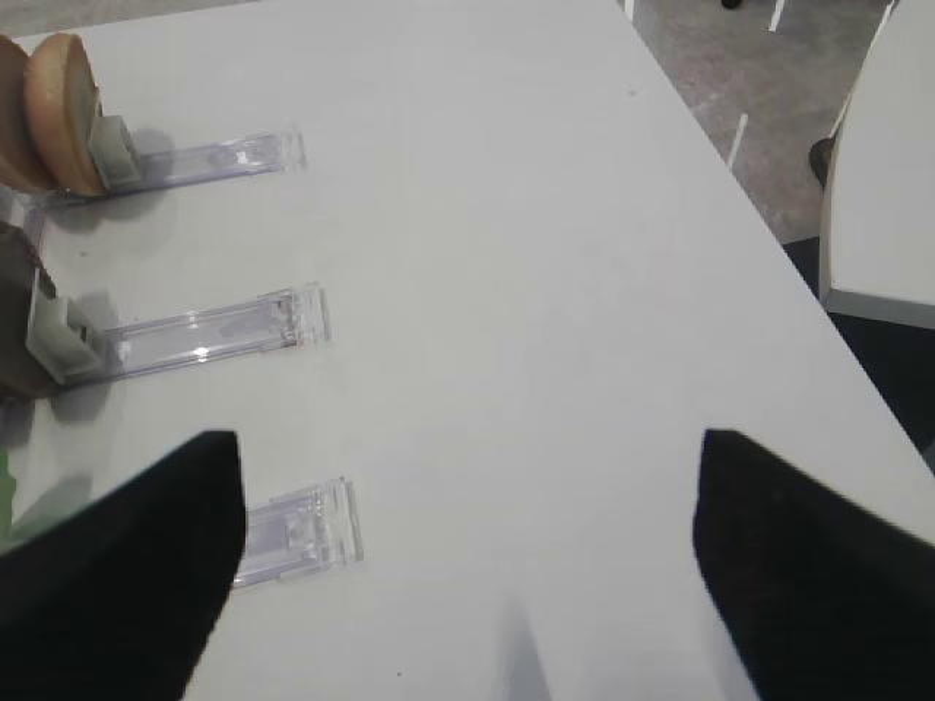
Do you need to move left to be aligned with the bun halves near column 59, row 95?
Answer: Yep.
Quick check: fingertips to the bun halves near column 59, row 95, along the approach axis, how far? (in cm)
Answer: About 27.8 cm.
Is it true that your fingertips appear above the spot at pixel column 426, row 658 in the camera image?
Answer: Yep.
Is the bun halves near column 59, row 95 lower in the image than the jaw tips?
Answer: Nope.
